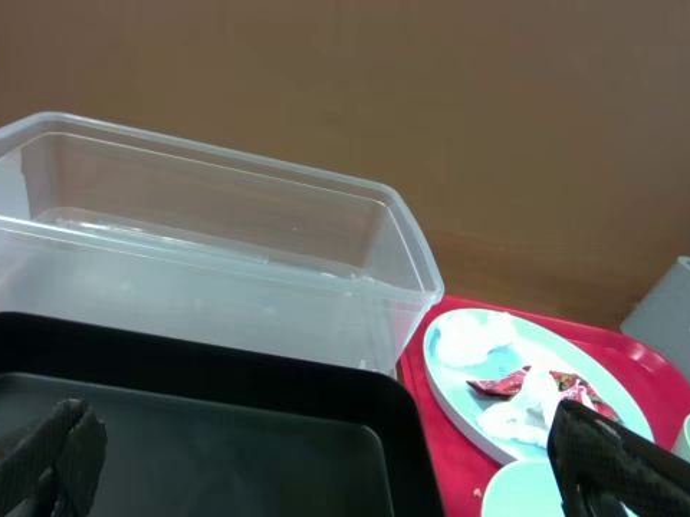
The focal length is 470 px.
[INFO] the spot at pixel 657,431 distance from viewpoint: 40 cm
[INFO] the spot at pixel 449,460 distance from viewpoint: 31 cm
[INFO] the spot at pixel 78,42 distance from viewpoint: 49 cm
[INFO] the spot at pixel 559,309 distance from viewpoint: 54 cm
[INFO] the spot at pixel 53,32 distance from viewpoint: 49 cm
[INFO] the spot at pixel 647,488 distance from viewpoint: 7 cm
